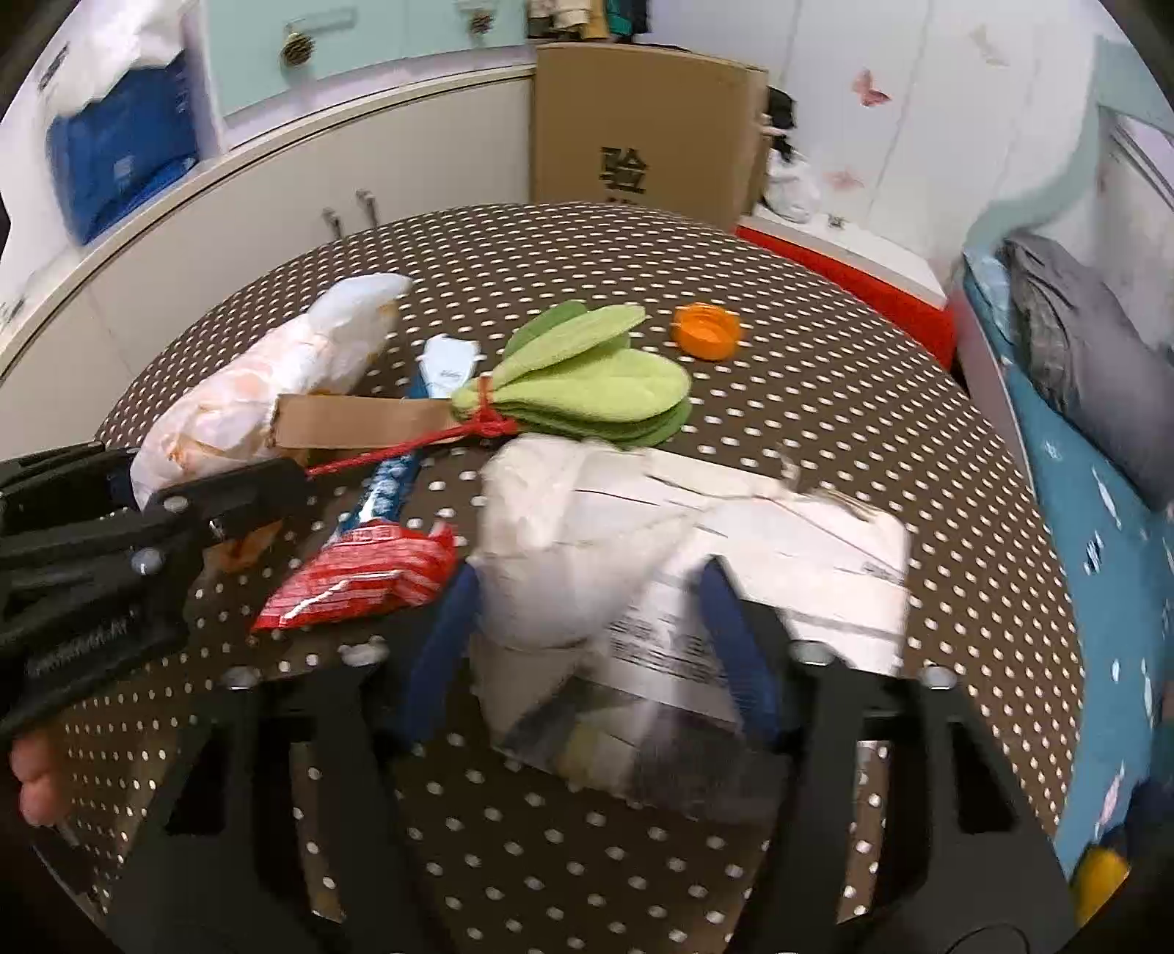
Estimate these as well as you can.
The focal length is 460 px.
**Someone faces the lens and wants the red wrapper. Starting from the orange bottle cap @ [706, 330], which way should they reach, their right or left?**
Right

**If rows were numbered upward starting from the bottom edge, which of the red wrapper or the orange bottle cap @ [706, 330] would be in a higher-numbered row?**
The orange bottle cap

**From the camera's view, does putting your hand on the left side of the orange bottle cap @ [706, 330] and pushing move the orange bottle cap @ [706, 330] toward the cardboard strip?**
No

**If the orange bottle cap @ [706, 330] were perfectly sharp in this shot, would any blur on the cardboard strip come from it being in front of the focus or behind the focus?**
In front of the focus

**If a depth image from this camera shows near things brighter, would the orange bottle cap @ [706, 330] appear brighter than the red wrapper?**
No

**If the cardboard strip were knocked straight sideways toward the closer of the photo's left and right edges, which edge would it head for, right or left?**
Left

